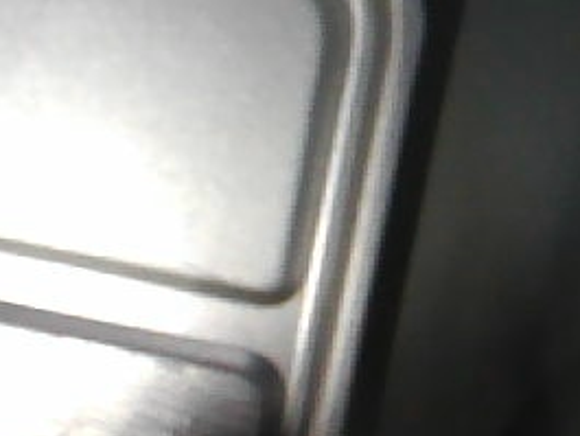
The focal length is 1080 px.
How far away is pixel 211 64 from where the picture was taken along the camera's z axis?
0.112 metres

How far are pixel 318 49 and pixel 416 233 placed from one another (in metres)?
0.022

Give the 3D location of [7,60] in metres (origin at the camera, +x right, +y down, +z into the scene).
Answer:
(-0.029, -0.016, 0.113)

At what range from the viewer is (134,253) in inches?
4.58

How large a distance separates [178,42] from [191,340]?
0.032m

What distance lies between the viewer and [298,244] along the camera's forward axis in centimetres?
11.5

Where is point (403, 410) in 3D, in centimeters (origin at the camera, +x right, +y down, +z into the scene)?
(1.3, 2.2, 11.9)

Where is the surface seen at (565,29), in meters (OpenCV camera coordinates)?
(0.028, -0.019, 0.111)

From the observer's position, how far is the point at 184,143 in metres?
0.114

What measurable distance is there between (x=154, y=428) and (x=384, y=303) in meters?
0.029

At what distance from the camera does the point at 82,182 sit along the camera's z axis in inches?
4.54

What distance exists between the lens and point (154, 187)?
0.376ft

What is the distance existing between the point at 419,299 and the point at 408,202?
11mm

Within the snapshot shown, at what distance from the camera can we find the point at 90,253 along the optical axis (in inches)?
4.60

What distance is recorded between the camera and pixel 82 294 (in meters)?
0.118

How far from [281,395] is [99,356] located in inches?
0.81

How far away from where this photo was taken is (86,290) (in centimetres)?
11.8
